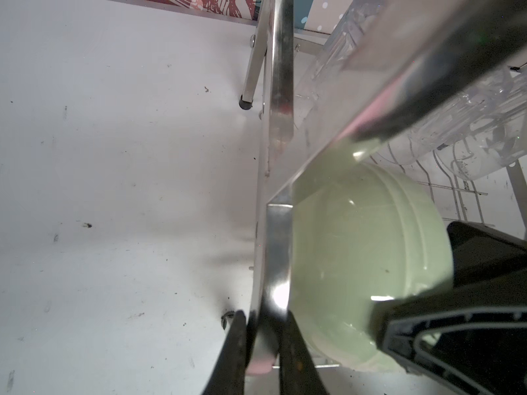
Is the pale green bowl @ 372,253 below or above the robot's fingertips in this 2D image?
Above.

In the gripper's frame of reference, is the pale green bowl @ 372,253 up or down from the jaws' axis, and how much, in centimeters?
Up: 2.3 cm.

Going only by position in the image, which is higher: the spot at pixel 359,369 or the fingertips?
The fingertips.

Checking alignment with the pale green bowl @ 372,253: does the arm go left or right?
Right.

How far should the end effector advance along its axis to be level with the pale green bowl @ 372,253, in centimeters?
1.3 cm.

